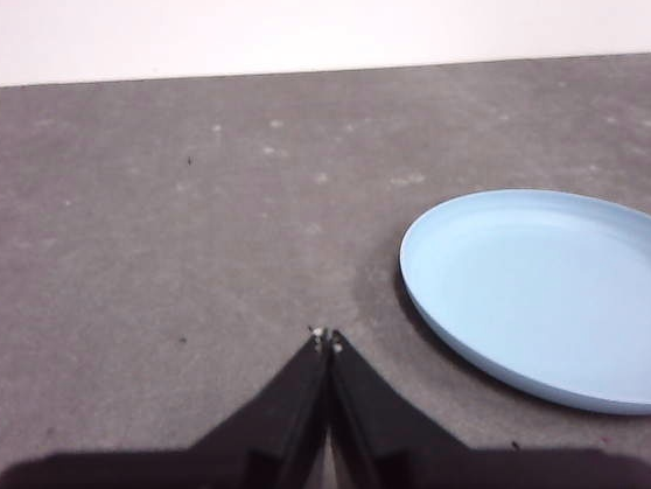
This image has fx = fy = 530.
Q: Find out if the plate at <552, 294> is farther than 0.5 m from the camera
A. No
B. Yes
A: A.
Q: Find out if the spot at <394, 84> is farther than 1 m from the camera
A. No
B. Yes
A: A.
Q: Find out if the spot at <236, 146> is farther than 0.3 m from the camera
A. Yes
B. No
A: A.
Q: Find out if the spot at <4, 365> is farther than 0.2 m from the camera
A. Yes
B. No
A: A.
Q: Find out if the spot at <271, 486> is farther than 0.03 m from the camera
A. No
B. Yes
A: B.
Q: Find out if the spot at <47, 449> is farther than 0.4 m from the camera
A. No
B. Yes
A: A.
